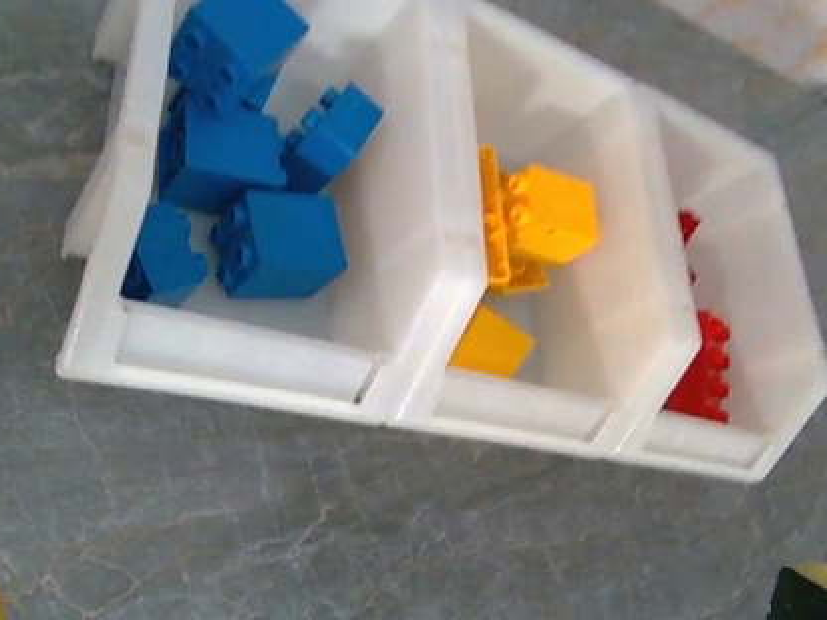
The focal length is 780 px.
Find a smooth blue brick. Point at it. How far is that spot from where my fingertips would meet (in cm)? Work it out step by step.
Where the fingertips would meet: pixel (381, 609), depth ≈ 9.4 cm
Smooth blue brick: pixel (334, 130), depth ≈ 30.5 cm
Ahead = object depth − fingertip depth = 30.5 − 9.4 = 21.1 cm
Right of the fingertips ≈ -1.6 cm
Down from the fingertips ≈ -10.9 cm
Straight-line distance = √(ahead² + right² + down²) = √(21.1² + (-1.6)² + (-10.9)²) = 23.8 cm
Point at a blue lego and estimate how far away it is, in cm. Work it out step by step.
Location: (277, 239)
Edge pixels: (211, 244), (340, 244)
Size in the image = 340 − 211 = 129 px
True size ≈ 5.0 cm
Depth = focal length × true size ÷ size in the image = 780 × 5.0 ÷ 129 = 30.2 cm
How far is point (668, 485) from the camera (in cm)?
42.0
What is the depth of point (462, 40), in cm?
32.0
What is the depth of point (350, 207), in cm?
33.3
